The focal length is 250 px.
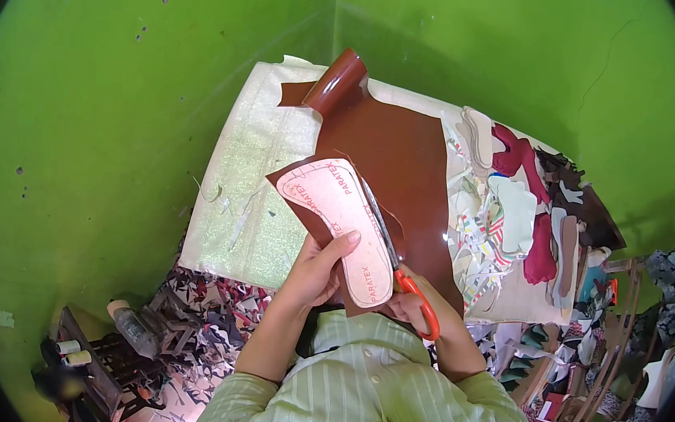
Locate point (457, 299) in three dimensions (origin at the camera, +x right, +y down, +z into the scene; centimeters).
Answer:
(26.1, 19.4, 47.9)

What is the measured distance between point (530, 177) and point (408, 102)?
45.5 cm

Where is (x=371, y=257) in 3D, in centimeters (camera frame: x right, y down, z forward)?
(3.5, 4.8, 25.4)

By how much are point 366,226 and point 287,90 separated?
0.53m

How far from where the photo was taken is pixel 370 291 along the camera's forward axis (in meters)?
0.24

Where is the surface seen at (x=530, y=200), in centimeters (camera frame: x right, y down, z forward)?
(53.2, -2.3, 54.3)

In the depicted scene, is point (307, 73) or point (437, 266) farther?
point (307, 73)

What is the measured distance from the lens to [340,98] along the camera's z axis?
1.703 ft

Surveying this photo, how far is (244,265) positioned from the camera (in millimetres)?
527

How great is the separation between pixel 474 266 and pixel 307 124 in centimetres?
55.3

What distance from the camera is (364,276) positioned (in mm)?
253

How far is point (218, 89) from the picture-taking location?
2.467 ft

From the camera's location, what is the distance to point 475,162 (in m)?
0.60

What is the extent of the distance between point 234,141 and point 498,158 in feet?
2.40

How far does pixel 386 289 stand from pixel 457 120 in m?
0.61

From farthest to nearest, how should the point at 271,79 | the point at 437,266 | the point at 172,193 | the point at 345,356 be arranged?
the point at 172,193, the point at 271,79, the point at 437,266, the point at 345,356

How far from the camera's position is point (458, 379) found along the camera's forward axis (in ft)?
1.00

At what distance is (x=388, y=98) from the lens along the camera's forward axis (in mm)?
626

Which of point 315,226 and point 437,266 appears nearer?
point 315,226

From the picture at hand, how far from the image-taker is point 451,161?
0.61 metres

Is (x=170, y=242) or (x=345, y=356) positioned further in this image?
(x=170, y=242)

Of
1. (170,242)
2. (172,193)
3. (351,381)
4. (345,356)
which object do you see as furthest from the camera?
(170,242)

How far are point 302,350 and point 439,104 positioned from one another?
0.70m
